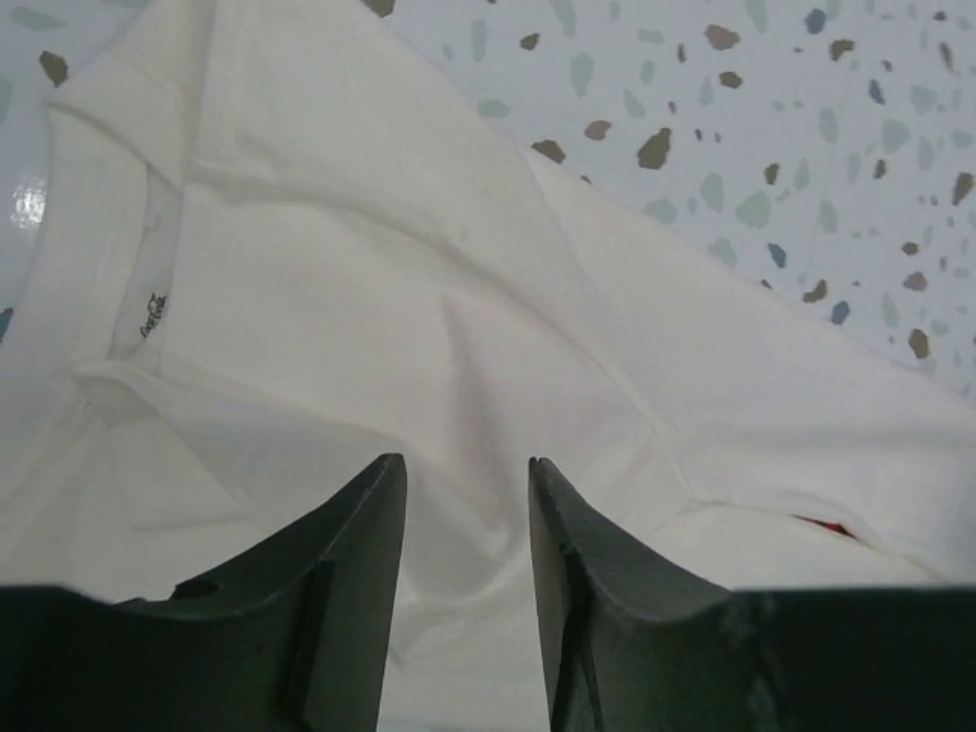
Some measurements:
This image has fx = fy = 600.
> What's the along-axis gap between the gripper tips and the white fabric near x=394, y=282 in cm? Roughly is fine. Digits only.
11
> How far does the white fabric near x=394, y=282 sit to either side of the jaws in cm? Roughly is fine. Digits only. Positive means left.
3
